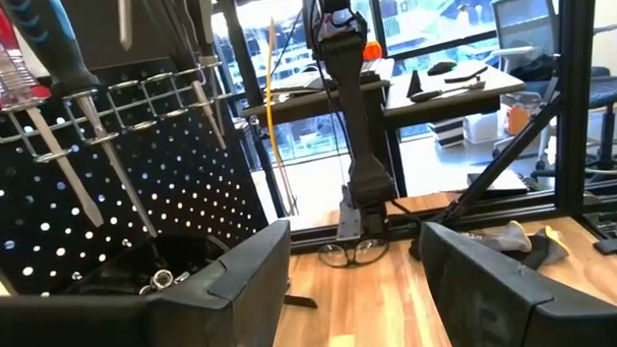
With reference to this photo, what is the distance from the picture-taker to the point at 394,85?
117.4 cm

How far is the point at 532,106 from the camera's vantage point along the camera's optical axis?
7.437 feet

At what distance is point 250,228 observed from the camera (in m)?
0.502

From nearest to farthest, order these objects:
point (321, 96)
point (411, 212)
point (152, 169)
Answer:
1. point (152, 169)
2. point (411, 212)
3. point (321, 96)

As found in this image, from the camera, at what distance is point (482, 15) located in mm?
3031

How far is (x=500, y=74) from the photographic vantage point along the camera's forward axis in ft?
3.061

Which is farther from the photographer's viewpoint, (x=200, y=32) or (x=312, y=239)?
(x=312, y=239)

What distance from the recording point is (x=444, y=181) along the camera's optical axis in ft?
7.915

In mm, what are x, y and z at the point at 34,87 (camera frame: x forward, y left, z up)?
(240, 198, 62)

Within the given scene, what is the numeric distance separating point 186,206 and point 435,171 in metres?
2.492

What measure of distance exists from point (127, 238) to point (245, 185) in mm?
191

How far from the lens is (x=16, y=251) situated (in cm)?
25.7

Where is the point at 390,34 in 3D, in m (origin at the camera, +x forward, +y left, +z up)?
(3.228, -0.810, 1.369)

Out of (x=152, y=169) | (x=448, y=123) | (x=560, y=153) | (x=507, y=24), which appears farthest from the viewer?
(x=448, y=123)

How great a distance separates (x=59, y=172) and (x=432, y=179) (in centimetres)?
251.0

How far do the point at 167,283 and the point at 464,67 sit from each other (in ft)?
3.845

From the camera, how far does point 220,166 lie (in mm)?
454

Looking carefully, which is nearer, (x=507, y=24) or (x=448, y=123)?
(x=507, y=24)

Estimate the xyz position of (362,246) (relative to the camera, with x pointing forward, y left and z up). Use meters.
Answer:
(0.668, -0.110, -0.150)

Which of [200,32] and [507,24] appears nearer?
[200,32]

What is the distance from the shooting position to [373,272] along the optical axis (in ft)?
1.955

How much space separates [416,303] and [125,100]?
0.477 metres

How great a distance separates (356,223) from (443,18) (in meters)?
3.084
